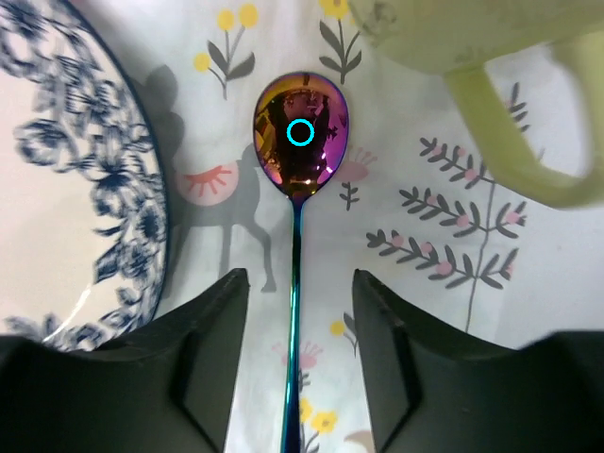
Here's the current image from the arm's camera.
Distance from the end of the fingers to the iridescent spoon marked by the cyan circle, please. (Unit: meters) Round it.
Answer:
approx. 0.06 m
